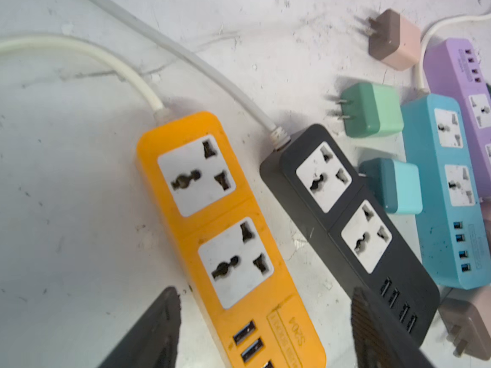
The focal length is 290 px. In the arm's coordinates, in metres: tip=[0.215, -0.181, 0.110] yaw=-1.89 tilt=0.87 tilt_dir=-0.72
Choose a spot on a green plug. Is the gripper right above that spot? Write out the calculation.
Green plug: pixel (371, 101)
Spot straight below the gripper: (217, 283)
Offset right in the image: about 0.122 m
Offset up in the image: about 0.121 m
Image right, in the arm's axes = (cos(yaw), sin(yaw)) = (cos(-1.89), sin(-1.89)) = (-0.314, -0.949)
Image up, in the arm's axes = (-sin(yaw), cos(yaw)) = (0.949, -0.314)
Move = offset right * image right + offset up * image up = 0.122 * (-0.314, -0.949) + 0.121 * (0.949, -0.314) = (0.077, -0.154) m
Goal = tip + move = (0.215, -0.181) + (0.077, -0.154) = (0.292, -0.335) m
Distance to move = sqrt(0.077^2 + (-0.154)^2) = 0.172 m
Lined up (within 0.02 m)? 0.172 >= 0.02, so no
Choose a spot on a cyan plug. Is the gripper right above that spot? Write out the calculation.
Cyan plug: pixel (393, 181)
Spot straight below the gripper: (217, 283)
Offset right in the image: about 0.139 m
Offset up in the image: about 0.062 m
Image right, in the arm's axes = (cos(yaw), sin(yaw)) = (cos(-1.89), sin(-1.89)) = (-0.314, -0.949)
Image up, in the arm's axes = (-sin(yaw), cos(yaw)) = (0.949, -0.314)
Move = offset right * image right + offset up * image up = 0.139 * (-0.314, -0.949) + 0.062 * (0.949, -0.314) = (0.015, -0.151) m
Goal = tip + move = (0.215, -0.181) + (0.015, -0.151) = (0.230, -0.332) m
Distance to move = sqrt(0.015^2 + (-0.151)^2) = 0.152 m
Lined up (within 0.02 m)? 0.152 >= 0.02, so no
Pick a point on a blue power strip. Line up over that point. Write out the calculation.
Blue power strip: pixel (455, 256)
Spot straight below the gripper: (217, 283)
Offset right in the image: about 0.197 m
Offset up in the image: about 0.008 m
Image right, in the arm's axes = (cos(yaw), sin(yaw)) = (cos(-1.89), sin(-1.89)) = (-0.314, -0.949)
Image up, in the arm's axes = (-sin(yaw), cos(yaw)) = (0.949, -0.314)
Move = offset right * image right + offset up * image up = 0.197 * (-0.314, -0.949) + 0.008 * (0.949, -0.314) = (-0.054, -0.189) m
Goal = tip + move = (0.215, -0.181) + (-0.054, -0.189) = (0.161, -0.370) m
Distance to move = sqrt((-0.054)^2 + (-0.189)^2) = 0.197 m
Lined up to begin with (within 0.02 m)? 0.197 >= 0.02, so no
